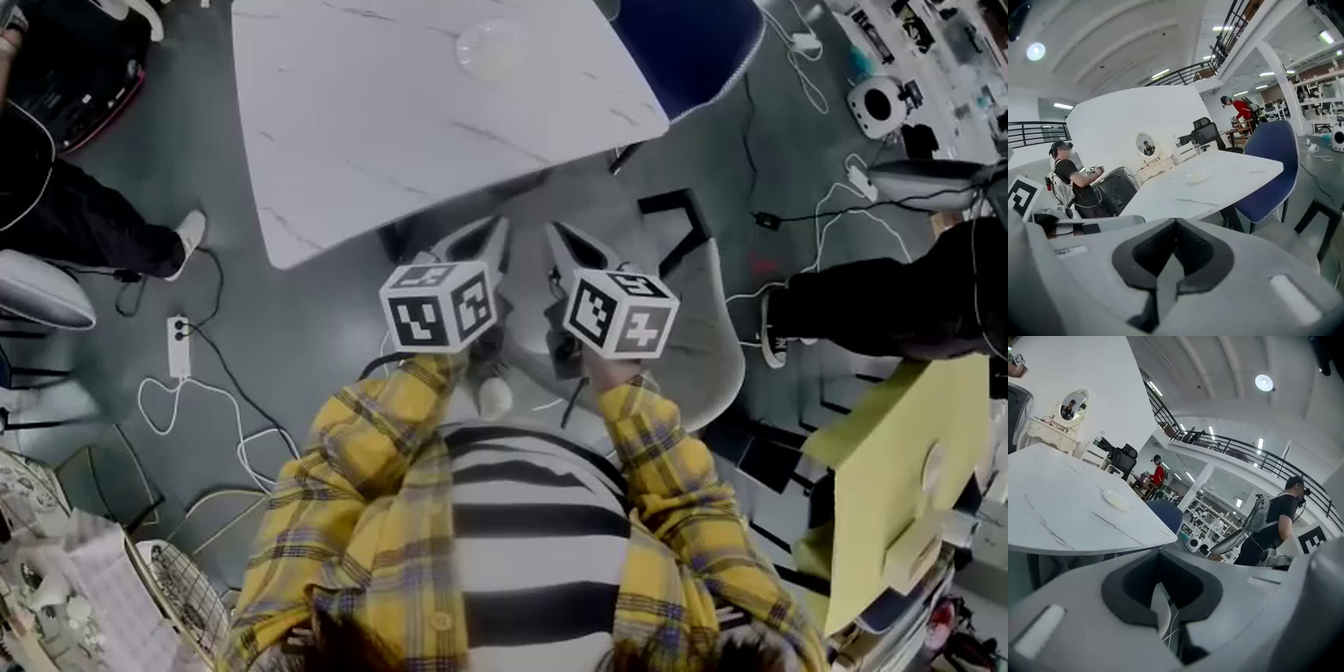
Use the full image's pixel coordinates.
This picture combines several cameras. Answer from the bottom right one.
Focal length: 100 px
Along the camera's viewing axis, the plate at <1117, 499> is 14.7 inches out.
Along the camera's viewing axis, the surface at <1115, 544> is 6.9 inches out.
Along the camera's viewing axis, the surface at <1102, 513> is 9.0 inches out.
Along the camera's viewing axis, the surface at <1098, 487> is 13.4 inches out.
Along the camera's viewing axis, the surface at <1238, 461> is 100.6 inches out.
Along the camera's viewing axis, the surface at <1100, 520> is 7.8 inches out.
